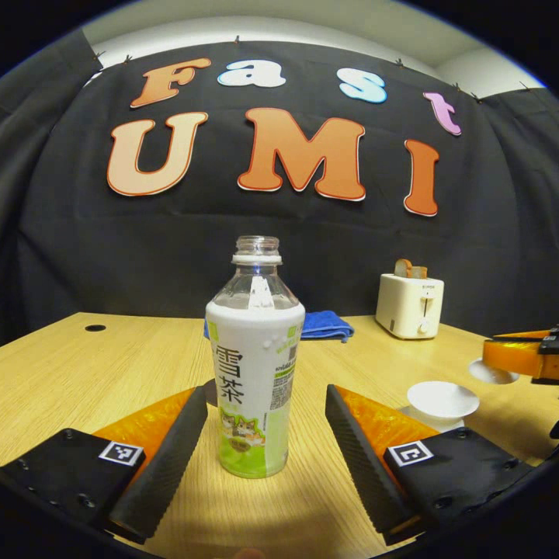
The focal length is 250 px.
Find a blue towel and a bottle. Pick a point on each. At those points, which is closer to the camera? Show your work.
Blue towel: pixel (322, 323), depth ~ 51.9 cm
Bottle: pixel (256, 313), depth ~ 11.9 cm
Compare the depths: 11.9 < 51.9
Closer to the camera: bottle
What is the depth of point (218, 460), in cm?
15.5
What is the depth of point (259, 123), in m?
0.520
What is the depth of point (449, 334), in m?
0.469
